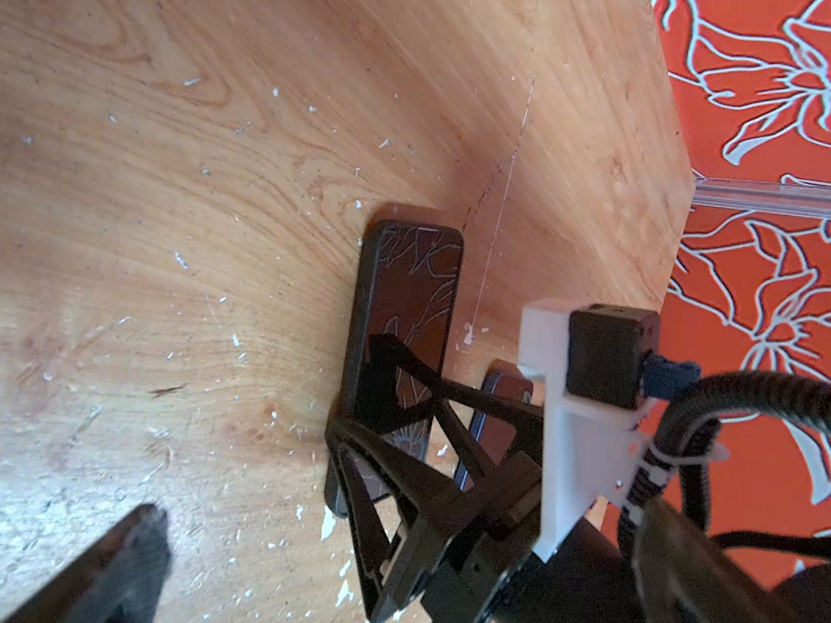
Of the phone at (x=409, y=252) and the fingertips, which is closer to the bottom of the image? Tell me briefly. The fingertips are nearer the bottom of the image than the phone at (x=409, y=252).
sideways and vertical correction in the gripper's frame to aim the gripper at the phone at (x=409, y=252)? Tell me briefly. Go 0.9 cm to the right and 2.0 cm down.
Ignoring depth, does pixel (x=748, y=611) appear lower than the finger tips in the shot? Yes.
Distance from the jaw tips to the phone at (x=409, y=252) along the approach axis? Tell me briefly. That'd be 16.1 cm.
